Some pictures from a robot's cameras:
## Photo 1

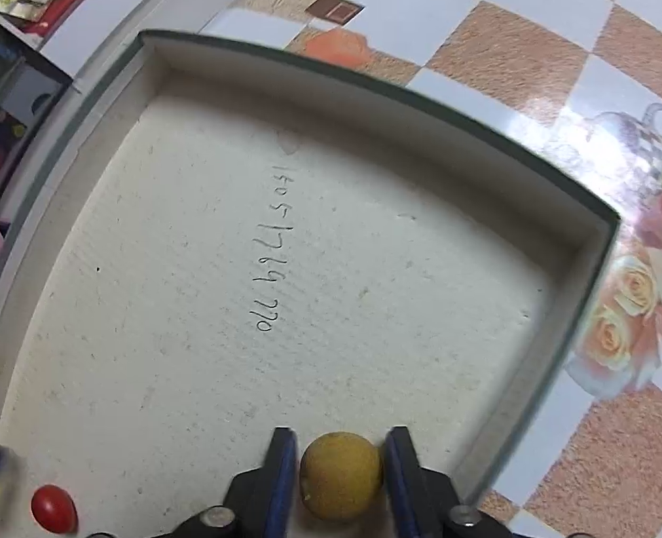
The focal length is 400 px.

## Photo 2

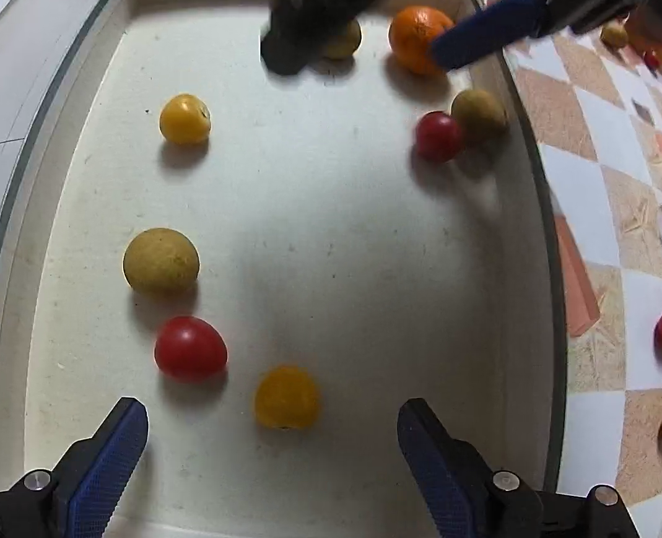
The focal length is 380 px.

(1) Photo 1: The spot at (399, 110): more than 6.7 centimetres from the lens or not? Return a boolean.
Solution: True
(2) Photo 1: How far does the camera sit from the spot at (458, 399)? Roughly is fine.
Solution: 12 centimetres
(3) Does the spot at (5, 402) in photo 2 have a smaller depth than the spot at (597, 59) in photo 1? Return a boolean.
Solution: True
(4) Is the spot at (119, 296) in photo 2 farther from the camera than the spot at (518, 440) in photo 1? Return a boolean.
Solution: True
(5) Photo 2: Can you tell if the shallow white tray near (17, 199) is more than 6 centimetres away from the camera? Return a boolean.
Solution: True
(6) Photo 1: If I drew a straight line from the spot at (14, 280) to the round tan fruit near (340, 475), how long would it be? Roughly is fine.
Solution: 17 centimetres
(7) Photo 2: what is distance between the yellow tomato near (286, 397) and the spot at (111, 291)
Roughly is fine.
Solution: 8 centimetres
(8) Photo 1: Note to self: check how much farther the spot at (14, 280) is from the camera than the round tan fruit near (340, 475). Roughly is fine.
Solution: 5 centimetres
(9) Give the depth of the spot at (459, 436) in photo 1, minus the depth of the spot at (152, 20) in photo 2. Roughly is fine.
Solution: -6 centimetres
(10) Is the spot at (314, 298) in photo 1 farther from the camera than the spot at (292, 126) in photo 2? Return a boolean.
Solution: False
